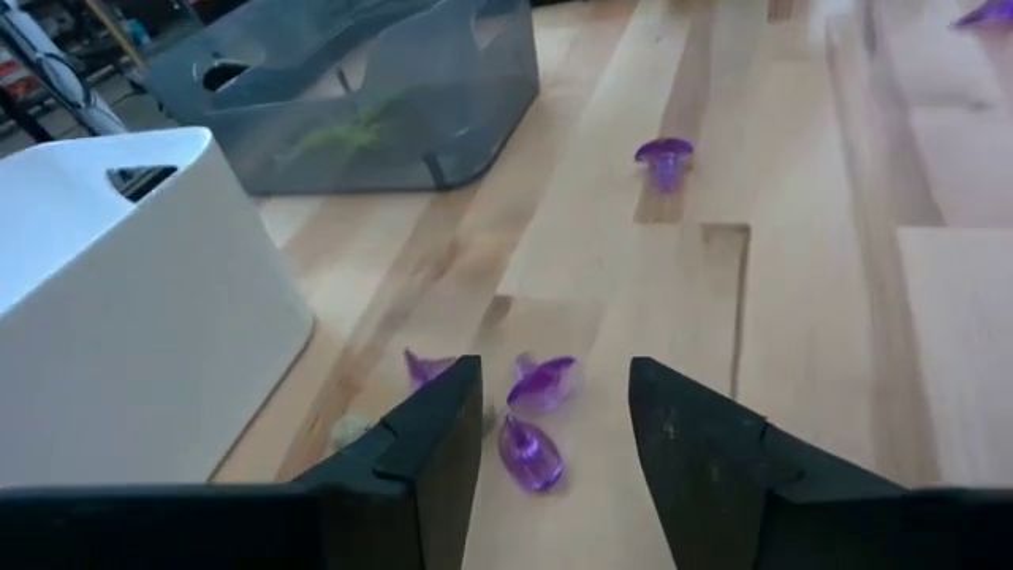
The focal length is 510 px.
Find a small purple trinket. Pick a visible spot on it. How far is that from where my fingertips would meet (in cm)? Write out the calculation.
Where the fingertips would meet: pixel (558, 379), depth ≈ 11.0 cm
Small purple trinket: pixel (529, 452), depth ≈ 14.3 cm
Ahead = object depth - fingertip depth = 14.3 - 11.0 = 3.3 cm
Right of the fingertips ≈ -0.5 cm
Down from the fingertips ≈ 2.6 cm
Straight-line distance = sqrt(ahead^2 + right^2 + down^2) = sqrt(3.3^2 + (-0.5)^2 + 2.6^2) = 4.2 cm
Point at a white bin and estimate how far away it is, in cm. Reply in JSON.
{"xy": [155, 319], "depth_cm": 14.6}
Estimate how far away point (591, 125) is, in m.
0.268
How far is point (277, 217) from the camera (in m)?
0.289
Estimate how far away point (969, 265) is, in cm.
15.0
